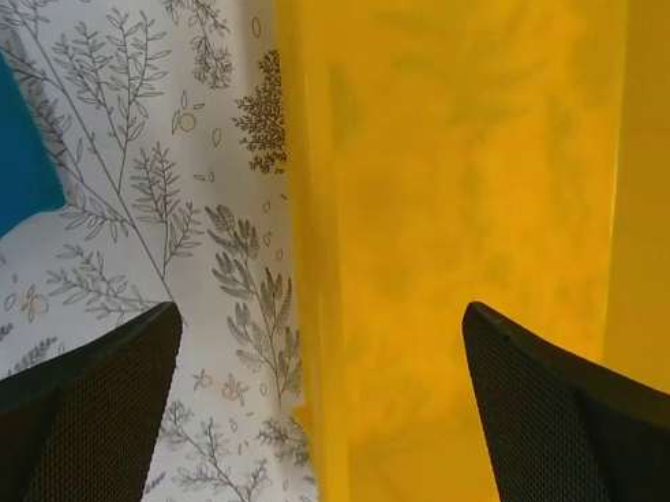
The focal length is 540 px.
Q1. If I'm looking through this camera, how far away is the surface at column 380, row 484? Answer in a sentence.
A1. The surface at column 380, row 484 appears at a camera distance of 11.2 inches.

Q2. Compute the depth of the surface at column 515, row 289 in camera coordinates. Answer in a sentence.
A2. The surface at column 515, row 289 is at a depth of 12.9 inches.

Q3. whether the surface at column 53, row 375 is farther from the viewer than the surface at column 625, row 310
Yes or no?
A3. no

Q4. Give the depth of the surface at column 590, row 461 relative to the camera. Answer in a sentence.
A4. The surface at column 590, row 461 lies at roughly 3.1 inches from the camera.

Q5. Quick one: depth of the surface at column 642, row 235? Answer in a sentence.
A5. The surface at column 642, row 235 has a depth from the camera of 13.1 inches.

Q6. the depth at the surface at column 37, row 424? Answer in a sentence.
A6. Seen from the camera, the surface at column 37, row 424 lies at a depth of 3.0 inches.

